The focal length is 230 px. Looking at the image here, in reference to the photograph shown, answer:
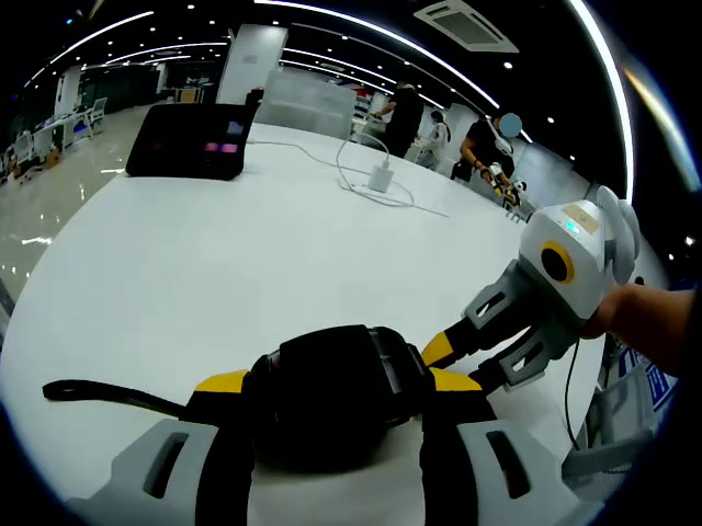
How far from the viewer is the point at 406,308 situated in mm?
247

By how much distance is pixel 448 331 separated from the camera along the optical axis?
164mm

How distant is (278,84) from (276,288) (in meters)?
1.024

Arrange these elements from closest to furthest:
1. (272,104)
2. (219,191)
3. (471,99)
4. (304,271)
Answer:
(304,271), (219,191), (272,104), (471,99)

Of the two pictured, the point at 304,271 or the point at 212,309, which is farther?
the point at 304,271

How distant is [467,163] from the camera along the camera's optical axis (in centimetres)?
130.6

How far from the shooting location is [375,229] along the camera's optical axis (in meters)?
0.362

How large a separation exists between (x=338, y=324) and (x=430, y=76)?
605.0 centimetres

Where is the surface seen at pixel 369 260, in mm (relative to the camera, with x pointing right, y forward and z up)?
(31, 292, 7)

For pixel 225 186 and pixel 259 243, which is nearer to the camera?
pixel 259 243

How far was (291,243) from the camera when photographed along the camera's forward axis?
26.8 centimetres

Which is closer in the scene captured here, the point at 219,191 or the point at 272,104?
the point at 219,191

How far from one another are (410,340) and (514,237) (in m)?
0.890

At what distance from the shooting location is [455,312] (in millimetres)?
268

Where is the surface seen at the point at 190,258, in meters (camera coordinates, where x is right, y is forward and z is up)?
(-0.158, 0.200, 0.008)

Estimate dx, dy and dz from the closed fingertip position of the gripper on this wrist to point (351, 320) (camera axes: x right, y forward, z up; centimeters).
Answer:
(0.3, 9.6, 0.8)

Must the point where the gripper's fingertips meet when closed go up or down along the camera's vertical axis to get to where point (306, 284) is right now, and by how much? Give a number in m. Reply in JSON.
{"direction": "up", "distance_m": 0.040}

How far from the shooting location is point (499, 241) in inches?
23.93

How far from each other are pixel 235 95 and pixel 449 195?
4883 mm

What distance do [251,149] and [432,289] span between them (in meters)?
0.525

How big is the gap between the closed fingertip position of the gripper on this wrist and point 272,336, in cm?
8.4

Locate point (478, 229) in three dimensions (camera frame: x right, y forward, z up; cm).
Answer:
(39.9, 60.2, 10.8)

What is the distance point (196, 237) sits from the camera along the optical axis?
0.224 m

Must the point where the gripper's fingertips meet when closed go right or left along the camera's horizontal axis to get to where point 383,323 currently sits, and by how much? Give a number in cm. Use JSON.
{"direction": "right", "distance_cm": 3.5}

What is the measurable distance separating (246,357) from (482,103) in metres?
6.347

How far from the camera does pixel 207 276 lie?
193mm

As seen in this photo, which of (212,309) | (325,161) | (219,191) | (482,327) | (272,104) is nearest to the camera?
(482,327)
